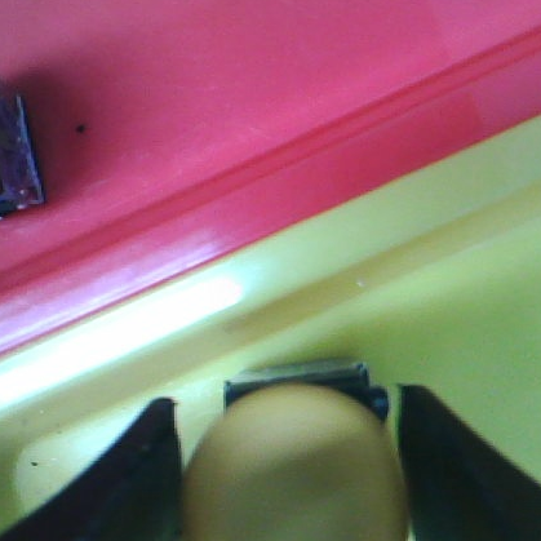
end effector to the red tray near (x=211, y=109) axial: 3.9 inches.
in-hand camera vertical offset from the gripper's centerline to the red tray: Up by 1.9 inches.
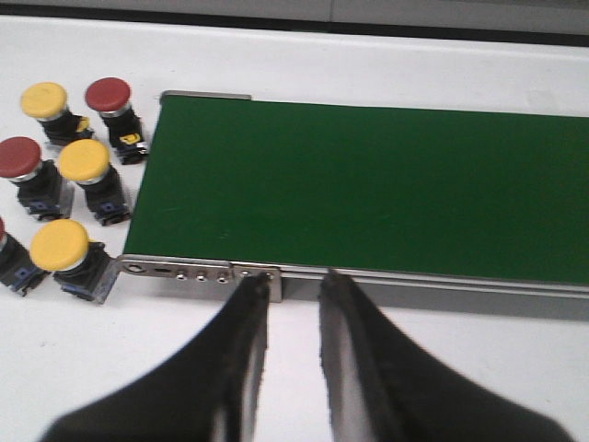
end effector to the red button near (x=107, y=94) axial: 11.6 inches.
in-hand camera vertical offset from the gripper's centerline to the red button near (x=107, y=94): Up by 0.9 inches.
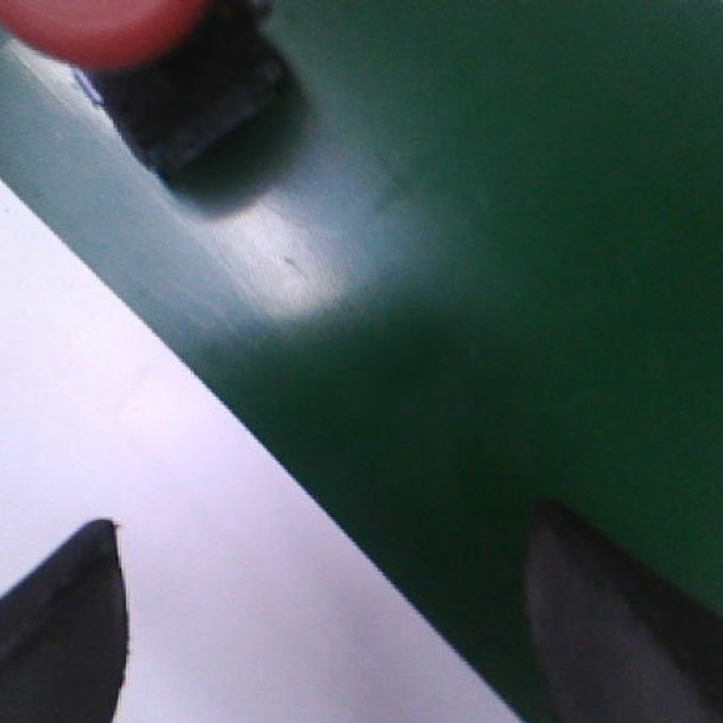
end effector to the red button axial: 1.6 inches.
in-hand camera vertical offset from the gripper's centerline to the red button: Up by 3.0 inches.
